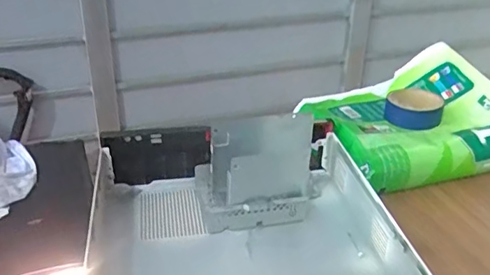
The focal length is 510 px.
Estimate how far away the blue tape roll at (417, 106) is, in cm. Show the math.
Opposite edges: (384, 108), (443, 108)
True size ≈ 9.4 cm
Size in pixels = 443 - 384 = 59 px
Depth = focal length * true size / size in pixels = 510 * 9.4 / 59 = 81.3 cm
